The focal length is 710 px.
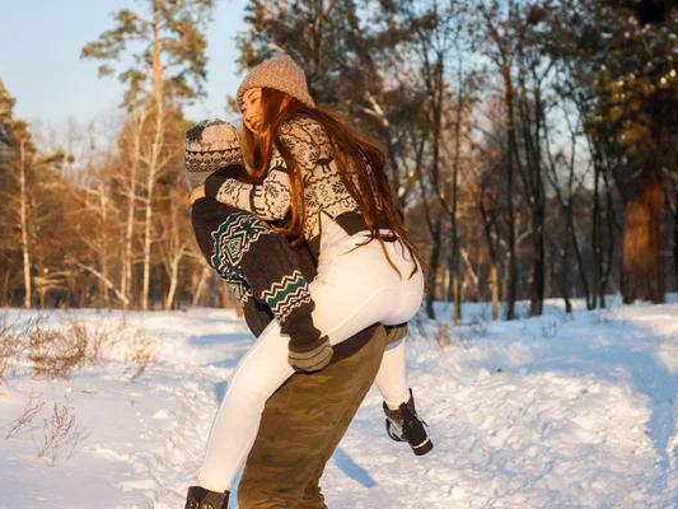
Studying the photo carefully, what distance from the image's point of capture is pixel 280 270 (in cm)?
204

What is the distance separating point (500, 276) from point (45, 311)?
5424 centimetres

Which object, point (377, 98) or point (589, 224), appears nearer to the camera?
point (377, 98)

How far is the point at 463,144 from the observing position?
32.5 m

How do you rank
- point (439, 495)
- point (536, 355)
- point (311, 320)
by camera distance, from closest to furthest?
point (311, 320) → point (439, 495) → point (536, 355)

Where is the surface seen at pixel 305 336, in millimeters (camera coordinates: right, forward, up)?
(-95, 2041, -236)

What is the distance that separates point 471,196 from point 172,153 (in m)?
16.8

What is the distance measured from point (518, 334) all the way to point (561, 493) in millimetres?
8424

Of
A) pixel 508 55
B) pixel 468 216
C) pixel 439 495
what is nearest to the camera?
pixel 439 495

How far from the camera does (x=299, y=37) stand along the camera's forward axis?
22.6 meters

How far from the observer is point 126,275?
35.0 m

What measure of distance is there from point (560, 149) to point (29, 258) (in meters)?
25.9

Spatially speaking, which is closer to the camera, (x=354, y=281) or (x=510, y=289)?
(x=354, y=281)

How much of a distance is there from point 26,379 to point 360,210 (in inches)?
185

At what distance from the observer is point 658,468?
4728mm

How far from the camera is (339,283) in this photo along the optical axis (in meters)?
2.12

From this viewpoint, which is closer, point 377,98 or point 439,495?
point 439,495

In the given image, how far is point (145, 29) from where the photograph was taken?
31.5 meters

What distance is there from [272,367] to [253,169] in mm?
630

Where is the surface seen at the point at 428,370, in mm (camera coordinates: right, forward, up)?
(1131, 9074, -1480)

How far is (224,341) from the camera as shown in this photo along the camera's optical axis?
16.4 m

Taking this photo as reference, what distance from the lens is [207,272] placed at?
41931 millimetres

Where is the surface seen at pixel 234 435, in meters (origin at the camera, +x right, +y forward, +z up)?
(-0.31, 2.13, -0.54)
